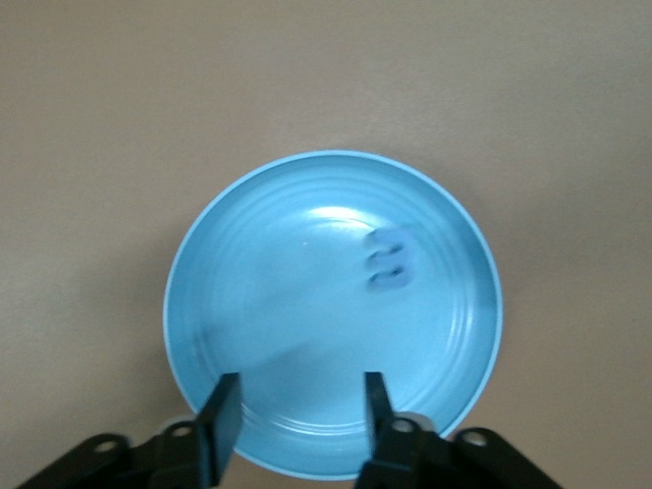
the sky blue plate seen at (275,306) approach depth from the gripper tips: 83 millimeters
left or right from the fingertips to the blue letter: right
fingertip aim correction toward the sky blue plate: left 21 millimeters; up 13 millimeters
forward fingertip travel left to the blue letter: 83 millimeters
